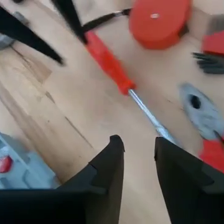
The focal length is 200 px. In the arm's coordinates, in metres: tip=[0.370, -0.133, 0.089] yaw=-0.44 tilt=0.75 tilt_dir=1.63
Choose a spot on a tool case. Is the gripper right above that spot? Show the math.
Tool case: at (6, 164)
Going straight down, the gripper lands at: (171, 156)
Error right in the image ≈ -0.199 m
Error up in the image ≈ -0.007 m
Image right, in the arm's axes = (cos(yaw), sin(yaw)) = (cos(-0.44), sin(-0.44)) = (0.905, -0.426)
Image up, in the arm's axes = (-sin(yaw), cos(yaw)) = (0.426, 0.905)
Move = error right × image right + error up × image up = -0.199 × (0.905, -0.426) + (-0.007) × (0.426, 0.905) = (-0.183, 0.078) m
New position = tip + move = (0.370, -0.133) + (-0.183, 0.078) = (0.187, -0.055) m
Distance to move = √((-0.183)² + 0.078²) = 0.199 m
Lined up (within 0.02 m)? 0.199 ≥ 0.02, so no
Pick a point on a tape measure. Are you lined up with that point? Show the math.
Tape measure: at (160, 22)
Going straight down, the gripper lands at: (171, 156)
Error right in the image ≈ 0.003 m
Error up in the image ≈ 0.126 m
Image right, in the arm's axes = (cos(yaw), sin(yaw)) = (cos(-0.44), sin(-0.44)) = (0.905, -0.426)
Image up, in the arm's axes = (-sin(yaw), cos(yaw)) = (0.426, 0.905)
Move = error right × image right + error up × image up = 0.003 × (0.905, -0.426) + 0.126 × (0.426, 0.905) = (0.056, 0.113) m
New position = tip + move = (0.370, -0.133) + (0.056, 0.113) = (0.426, -0.020) m
Distance to move = √(0.056² + 0.113²) = 0.126 m
Lined up (within 0.02 m)? 0.126 ≥ 0.02, so no
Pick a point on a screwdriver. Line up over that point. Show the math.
Screwdriver: at (111, 62)
Going straight down, the gripper lands at: (171, 156)
Error right in the image ≈ -0.049 m
Error up in the image ≈ 0.093 m
Image right, in the arm's axes = (cos(yaw), sin(yaw)) = (cos(-0.44), sin(-0.44)) = (0.905, -0.426)
Image up, in the arm's axes = (-sin(yaw), cos(yaw)) = (0.426, 0.905)
Move = error right × image right + error up × image up = -0.049 × (0.905, -0.426) + 0.093 × (0.426, 0.905) = (-0.005, 0.105) m
New position = tip + move = (0.370, -0.133) + (-0.005, 0.105) = (0.365, -0.028) m
Distance to move = √((-0.005)² + 0.105²) = 0.105 m
Lined up to begin with (within 0.02 m)? 0.105 ≥ 0.02, so no
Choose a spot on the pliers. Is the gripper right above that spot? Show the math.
Pliers: at (222, 133)
Going straight down, the gripper lands at: (171, 156)
Error right in the image ≈ 0.045 m
Error up in the image ≈ 0.015 m
Image right, in the arm's axes = (cos(yaw), sin(yaw)) = (cos(-0.44), sin(-0.44)) = (0.905, -0.426)
Image up, in the arm's axes = (-sin(yaw), cos(yaw)) = (0.426, 0.905)
Move = error right × image right + error up × image up = 0.045 × (0.905, -0.426) + 0.015 × (0.426, 0.905) = (0.047, -0.006) m
New position = tip + move = (0.370, -0.133) + (0.047, -0.006) = (0.417, -0.139) m
Distance to move = √(0.047² + (-0.006)²) = 0.047 m
Lined up (within 0.02 m)? 0.047 ≥ 0.02, so no
